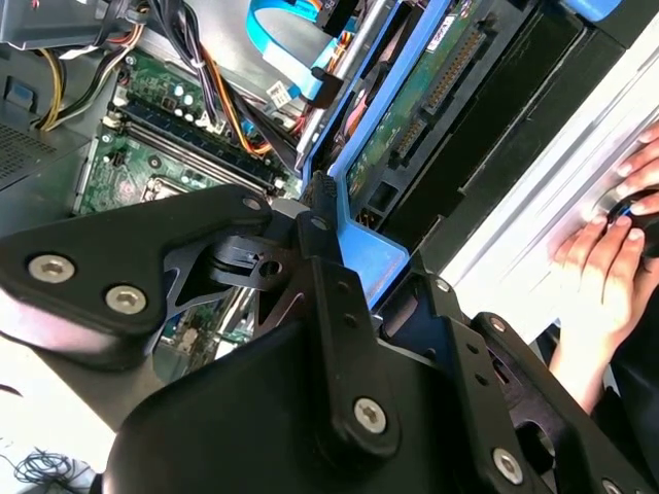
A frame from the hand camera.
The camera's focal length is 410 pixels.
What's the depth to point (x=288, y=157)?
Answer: About 29.3 centimetres.
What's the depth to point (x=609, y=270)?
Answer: About 38.3 centimetres.
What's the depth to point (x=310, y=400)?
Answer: About 6.8 centimetres.
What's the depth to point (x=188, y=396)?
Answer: About 6.0 centimetres.
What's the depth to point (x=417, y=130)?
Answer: About 14.0 centimetres.
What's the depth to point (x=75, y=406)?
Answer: About 6.0 centimetres.
